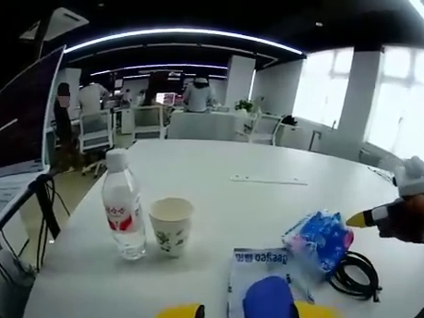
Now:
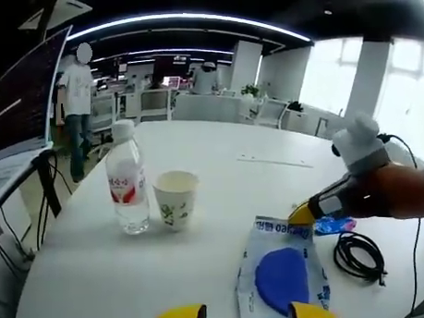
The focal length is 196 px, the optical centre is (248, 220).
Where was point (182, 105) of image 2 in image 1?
[176, 123]
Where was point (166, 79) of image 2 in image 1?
[161, 95]
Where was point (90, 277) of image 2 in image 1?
[91, 302]
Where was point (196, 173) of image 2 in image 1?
[190, 198]
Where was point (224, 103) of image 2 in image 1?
[219, 120]
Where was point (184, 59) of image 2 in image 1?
[178, 75]
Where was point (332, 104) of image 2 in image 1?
[325, 117]
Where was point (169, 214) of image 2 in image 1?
[165, 240]
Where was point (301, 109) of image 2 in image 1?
[295, 123]
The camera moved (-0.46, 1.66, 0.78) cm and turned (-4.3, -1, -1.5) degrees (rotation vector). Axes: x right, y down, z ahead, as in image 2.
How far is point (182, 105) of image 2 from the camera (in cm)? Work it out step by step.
In image 1: (176, 123)
Lens distortion: too large to triangulate
Estimated depth ~ 103.1 cm
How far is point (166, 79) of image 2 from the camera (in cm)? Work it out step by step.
In image 1: (161, 95)
Lens distortion: too large to triangulate
Estimated depth ~ 253.2 cm
